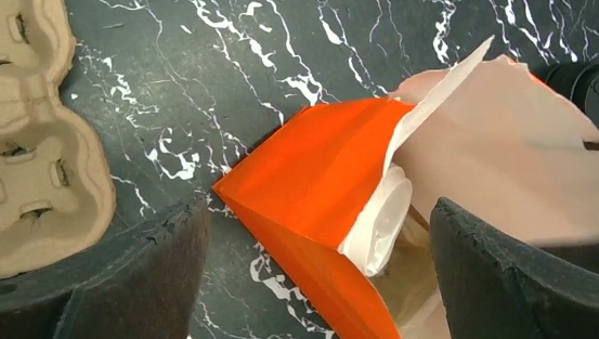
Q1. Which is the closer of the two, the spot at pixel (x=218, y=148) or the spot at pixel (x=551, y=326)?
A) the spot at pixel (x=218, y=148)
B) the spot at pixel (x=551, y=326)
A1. B

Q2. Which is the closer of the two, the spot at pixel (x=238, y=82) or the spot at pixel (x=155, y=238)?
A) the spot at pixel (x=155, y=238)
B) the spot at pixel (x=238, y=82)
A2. A

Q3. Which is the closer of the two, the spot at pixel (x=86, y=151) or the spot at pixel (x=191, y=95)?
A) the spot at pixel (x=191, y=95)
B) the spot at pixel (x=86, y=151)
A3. B

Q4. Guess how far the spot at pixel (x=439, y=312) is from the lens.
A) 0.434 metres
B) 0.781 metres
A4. A

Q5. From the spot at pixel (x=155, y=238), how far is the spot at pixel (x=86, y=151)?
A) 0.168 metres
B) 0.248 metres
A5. B

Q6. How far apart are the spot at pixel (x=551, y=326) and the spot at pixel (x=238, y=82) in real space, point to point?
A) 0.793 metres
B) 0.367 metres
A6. B

